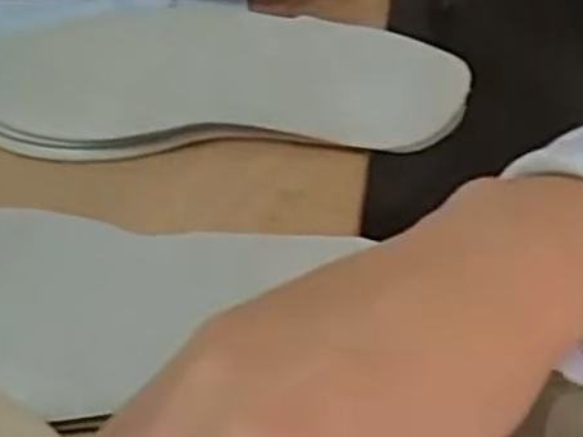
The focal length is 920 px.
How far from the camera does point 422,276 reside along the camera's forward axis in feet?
0.778

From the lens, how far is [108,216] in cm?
42.0

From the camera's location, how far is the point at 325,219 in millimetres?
408

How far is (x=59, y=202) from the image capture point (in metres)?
0.422

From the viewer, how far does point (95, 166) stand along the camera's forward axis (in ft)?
1.394

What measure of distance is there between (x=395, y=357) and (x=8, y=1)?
386mm

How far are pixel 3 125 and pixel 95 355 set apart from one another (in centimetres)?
15.0

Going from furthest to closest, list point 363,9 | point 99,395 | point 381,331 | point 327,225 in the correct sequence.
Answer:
point 363,9 → point 327,225 → point 99,395 → point 381,331

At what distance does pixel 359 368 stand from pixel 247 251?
167mm

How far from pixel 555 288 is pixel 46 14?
1.170 ft

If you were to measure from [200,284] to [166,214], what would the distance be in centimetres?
6.4

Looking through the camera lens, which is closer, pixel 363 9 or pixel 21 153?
pixel 21 153

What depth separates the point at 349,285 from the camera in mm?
235

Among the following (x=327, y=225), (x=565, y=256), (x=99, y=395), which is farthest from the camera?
(x=327, y=225)

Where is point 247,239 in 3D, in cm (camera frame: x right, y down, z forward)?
(-1.8, 0.8, 37.2)

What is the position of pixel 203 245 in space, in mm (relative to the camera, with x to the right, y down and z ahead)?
(-35, 11, 373)

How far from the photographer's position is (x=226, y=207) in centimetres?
41.7

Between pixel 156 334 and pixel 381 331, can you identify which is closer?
pixel 381 331

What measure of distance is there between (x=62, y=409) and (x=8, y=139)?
0.157 m

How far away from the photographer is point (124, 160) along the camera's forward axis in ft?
1.390

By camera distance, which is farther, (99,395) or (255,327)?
(99,395)

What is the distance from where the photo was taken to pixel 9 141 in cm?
43.7

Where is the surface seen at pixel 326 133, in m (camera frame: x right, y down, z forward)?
(0.016, -0.039, 0.420)
